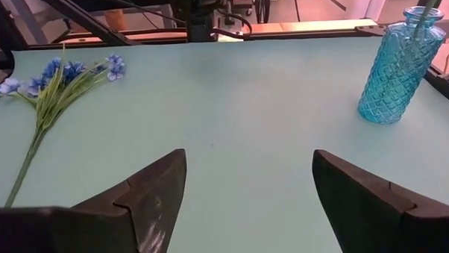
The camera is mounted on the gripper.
1. For alignment with the vase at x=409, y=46, how should the TCP move across and up or down in its own frame, in mm? No need to be exact.
180 mm to the right and 39 mm up
2. Is it a move to the right to line the TCP up with the green stem at x=40, y=132? Reply YES or NO.
NO
3. Along the gripper's pointing direction, would the green stem at x=40, y=132 lie beyond a 100 mm advance? Reply YES or NO.
YES
